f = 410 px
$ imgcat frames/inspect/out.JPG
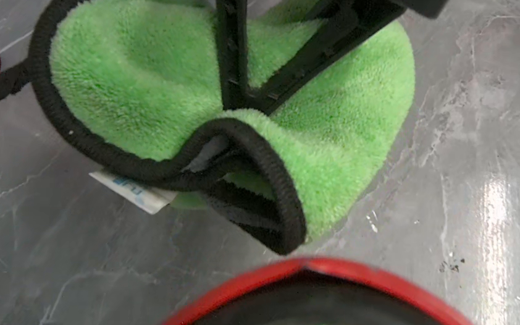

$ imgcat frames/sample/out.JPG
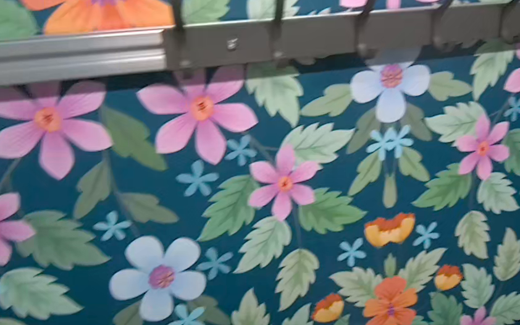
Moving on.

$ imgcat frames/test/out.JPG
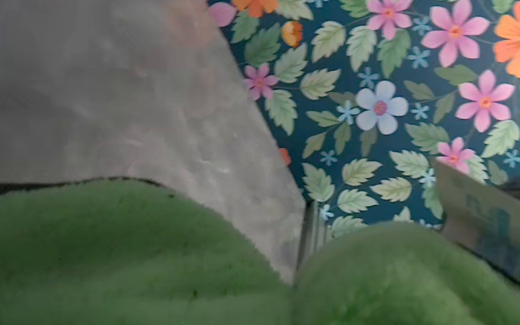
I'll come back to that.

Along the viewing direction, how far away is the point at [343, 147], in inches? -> 27.1 inches
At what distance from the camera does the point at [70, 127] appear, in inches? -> 11.3 inches
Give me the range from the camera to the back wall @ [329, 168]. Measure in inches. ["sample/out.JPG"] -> 16.9 inches
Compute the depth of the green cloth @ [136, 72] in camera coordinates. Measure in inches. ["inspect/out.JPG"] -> 6.0 inches
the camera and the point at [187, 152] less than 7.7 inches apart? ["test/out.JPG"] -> No
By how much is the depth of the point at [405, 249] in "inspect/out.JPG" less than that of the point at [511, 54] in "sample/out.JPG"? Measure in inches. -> 5.8 inches
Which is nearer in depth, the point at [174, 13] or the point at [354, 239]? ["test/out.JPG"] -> The point at [354, 239]
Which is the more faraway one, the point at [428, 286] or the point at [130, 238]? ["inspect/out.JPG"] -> The point at [130, 238]
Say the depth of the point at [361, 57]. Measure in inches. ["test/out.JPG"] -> 24.8 inches
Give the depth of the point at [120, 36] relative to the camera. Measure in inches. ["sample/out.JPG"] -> 13.3 inches
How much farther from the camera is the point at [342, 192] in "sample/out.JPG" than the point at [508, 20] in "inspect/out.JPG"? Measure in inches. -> 5.2 inches
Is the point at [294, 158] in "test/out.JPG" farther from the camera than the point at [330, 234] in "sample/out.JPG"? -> Yes
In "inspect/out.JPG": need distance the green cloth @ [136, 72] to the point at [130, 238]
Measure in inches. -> 6.6 inches
